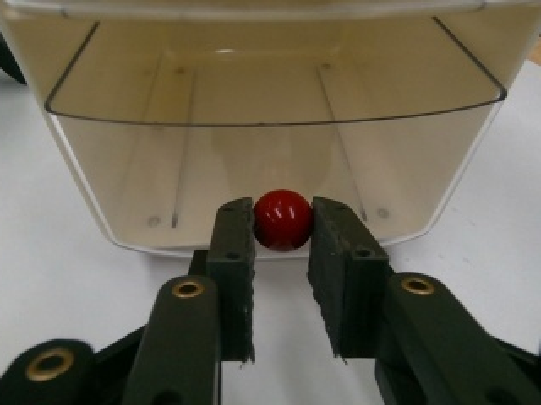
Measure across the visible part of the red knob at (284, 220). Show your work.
Real size ≈ 1.7 cm
Edges: (284, 189), (284, 250)
Size in pixels = 250 - 189 = 61 px
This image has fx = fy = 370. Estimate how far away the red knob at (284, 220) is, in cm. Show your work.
Depth = focal length · real size / size in pixels = 370 · 1.7 / 61 = 10.3 cm
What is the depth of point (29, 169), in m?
0.199
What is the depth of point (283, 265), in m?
0.157
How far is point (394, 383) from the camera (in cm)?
6.9
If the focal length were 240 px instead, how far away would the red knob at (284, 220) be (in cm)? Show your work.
Depth = focal length · real size / size in pixels = 240 · 1.7 / 61 = 6.7 cm
